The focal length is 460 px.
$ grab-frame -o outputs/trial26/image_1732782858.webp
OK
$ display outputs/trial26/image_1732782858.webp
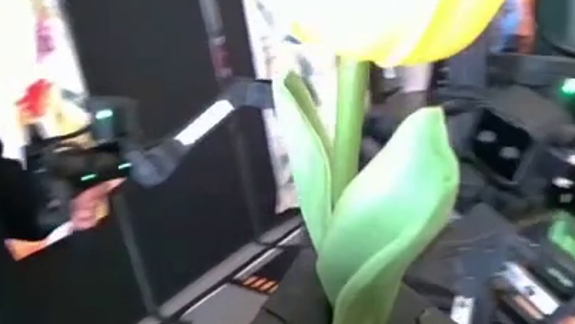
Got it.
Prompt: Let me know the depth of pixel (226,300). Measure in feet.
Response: ~8.4 ft

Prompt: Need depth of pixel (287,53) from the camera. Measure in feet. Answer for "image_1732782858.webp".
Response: ~10.1 ft

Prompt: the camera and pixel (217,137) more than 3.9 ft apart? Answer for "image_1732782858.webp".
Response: yep

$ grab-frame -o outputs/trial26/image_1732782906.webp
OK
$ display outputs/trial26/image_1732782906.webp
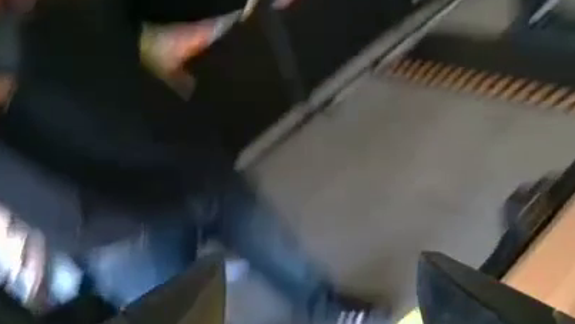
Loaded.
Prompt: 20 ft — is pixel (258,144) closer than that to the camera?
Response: yep

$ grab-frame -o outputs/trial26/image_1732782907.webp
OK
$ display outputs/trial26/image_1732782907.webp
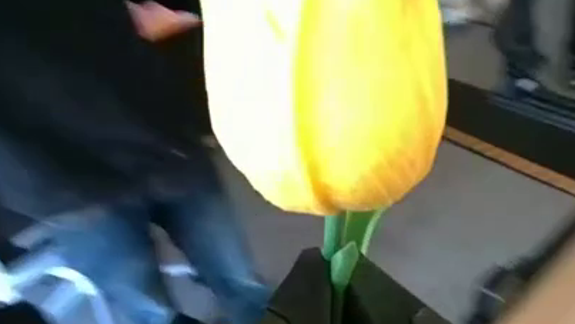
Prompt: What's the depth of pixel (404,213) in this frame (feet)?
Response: ~6.4 ft

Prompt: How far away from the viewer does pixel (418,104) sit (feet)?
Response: ~0.3 ft

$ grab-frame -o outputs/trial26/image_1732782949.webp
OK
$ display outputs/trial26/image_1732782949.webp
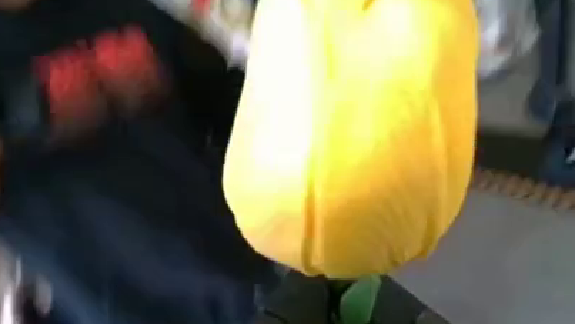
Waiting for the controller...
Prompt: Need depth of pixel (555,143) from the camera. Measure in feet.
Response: ~2.9 ft

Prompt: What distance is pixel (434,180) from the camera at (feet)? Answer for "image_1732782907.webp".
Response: ~6.9 ft

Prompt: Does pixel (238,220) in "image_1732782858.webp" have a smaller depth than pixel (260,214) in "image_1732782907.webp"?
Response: nope

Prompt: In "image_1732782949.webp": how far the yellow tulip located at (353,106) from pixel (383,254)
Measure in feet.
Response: ~0.1 ft

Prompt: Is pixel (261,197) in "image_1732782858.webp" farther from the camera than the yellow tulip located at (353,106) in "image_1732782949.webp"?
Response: yep

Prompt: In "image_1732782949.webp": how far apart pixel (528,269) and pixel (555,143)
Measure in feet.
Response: ~3.6 ft

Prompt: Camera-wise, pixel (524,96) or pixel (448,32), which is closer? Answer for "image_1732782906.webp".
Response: pixel (524,96)

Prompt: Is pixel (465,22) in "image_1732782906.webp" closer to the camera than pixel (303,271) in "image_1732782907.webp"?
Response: nope

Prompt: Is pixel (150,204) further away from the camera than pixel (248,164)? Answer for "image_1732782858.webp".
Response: nope

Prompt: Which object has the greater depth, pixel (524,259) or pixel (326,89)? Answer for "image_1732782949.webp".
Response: pixel (524,259)

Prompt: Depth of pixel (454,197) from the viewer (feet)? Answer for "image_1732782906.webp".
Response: ~6.0 ft

